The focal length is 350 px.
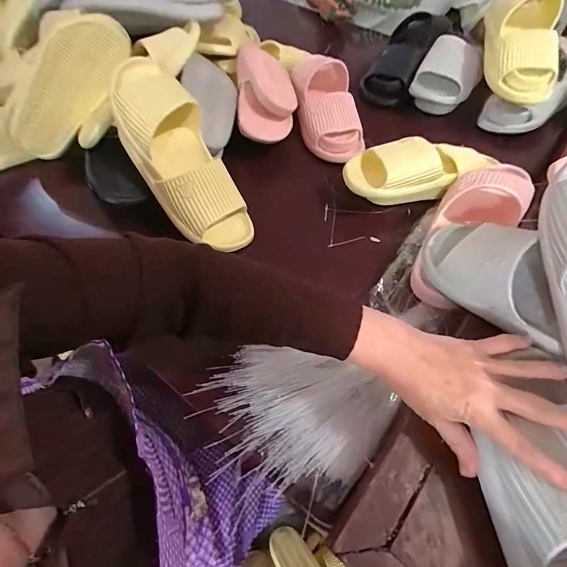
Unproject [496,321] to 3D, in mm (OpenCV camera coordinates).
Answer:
(227, 41, 374)

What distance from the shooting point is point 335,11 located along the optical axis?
931 mm

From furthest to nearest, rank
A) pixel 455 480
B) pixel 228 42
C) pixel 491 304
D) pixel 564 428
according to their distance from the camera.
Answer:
pixel 228 42
pixel 491 304
pixel 455 480
pixel 564 428

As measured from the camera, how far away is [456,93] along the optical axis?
0.691 metres

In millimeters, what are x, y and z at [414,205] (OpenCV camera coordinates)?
(220, -131, 589)

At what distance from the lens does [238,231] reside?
0.546 meters

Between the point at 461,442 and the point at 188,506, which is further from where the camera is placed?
the point at 188,506

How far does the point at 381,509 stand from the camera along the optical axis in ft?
1.005

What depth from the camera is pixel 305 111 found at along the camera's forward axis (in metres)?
0.656

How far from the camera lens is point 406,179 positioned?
52.9 cm

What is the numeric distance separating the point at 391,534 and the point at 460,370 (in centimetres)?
14.9

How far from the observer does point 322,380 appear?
0.418m

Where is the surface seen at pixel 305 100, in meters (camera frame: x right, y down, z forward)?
(0.042, -0.348, 0.666)

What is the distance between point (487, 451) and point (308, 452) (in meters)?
0.175

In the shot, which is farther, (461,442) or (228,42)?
(228,42)

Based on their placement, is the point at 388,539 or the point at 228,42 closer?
the point at 388,539

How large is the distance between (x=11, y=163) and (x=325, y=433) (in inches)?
27.49

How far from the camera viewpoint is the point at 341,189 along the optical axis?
1.980 feet

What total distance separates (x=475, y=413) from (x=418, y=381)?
48 mm

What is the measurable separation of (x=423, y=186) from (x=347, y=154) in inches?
6.76

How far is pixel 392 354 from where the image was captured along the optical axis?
31.1cm

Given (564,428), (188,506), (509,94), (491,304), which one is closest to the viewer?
(564,428)

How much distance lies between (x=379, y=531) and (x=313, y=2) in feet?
4.216
